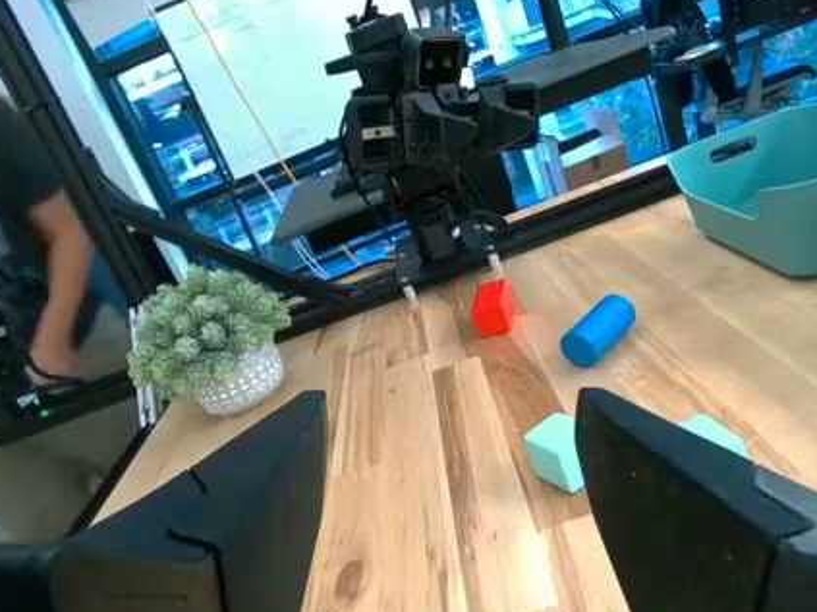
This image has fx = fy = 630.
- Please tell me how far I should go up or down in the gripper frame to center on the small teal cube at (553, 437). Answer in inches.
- Down by 5.5 inches
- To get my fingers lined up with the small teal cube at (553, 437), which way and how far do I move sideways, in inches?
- Right by 3.0 inches
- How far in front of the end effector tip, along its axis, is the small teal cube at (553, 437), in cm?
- 21.4 centimetres
